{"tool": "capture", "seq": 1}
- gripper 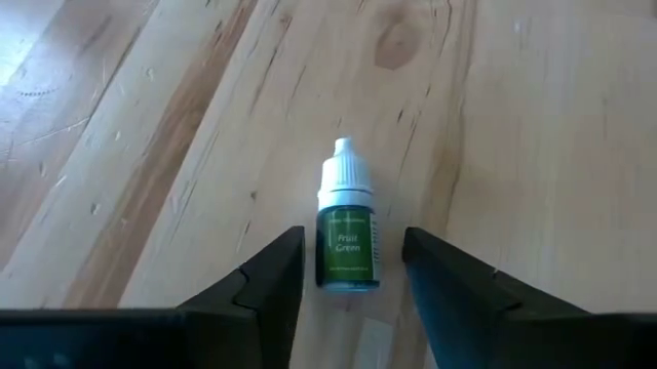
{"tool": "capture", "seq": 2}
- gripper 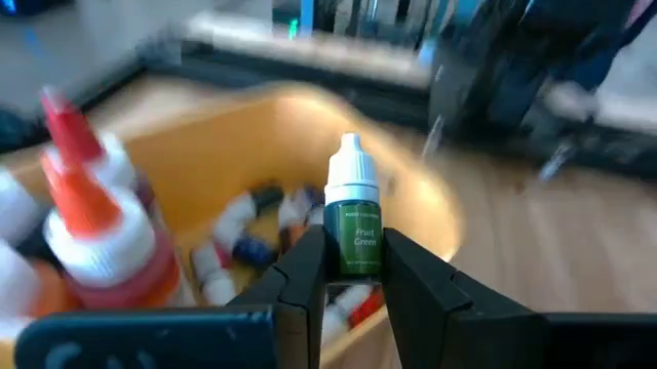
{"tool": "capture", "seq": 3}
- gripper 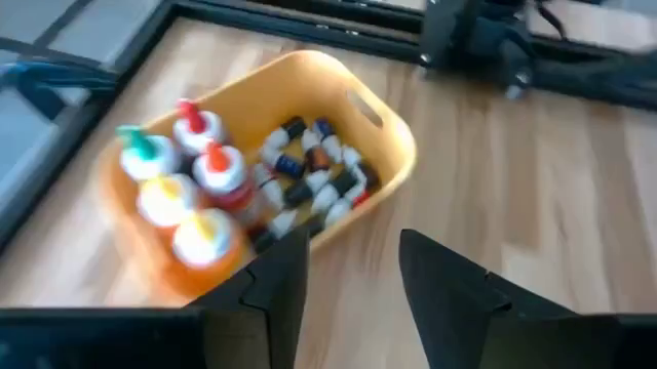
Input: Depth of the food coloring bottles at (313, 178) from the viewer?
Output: around 10.8 in
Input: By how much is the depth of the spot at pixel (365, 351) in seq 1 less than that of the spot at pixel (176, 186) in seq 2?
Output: 3.6 in
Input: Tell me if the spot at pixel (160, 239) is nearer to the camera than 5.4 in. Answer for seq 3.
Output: no
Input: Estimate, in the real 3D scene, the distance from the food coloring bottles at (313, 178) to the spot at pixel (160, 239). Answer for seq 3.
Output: around 4.9 in
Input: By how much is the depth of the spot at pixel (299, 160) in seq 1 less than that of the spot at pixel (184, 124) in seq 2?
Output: 2.4 in
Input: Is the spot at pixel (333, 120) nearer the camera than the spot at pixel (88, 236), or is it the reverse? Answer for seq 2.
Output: the spot at pixel (88, 236)
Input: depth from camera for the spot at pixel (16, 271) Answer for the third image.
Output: around 10.0 in
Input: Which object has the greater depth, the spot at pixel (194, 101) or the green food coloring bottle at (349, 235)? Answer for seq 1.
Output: the spot at pixel (194, 101)
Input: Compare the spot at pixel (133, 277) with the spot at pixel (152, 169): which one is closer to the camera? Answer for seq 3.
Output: the spot at pixel (152, 169)
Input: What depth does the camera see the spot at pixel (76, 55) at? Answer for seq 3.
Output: around 12.2 in
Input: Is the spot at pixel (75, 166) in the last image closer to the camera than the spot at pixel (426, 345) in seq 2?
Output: no
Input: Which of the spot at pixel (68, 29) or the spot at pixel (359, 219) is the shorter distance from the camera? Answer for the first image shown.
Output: the spot at pixel (359, 219)
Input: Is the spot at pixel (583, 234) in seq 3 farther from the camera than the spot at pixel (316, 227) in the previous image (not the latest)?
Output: yes
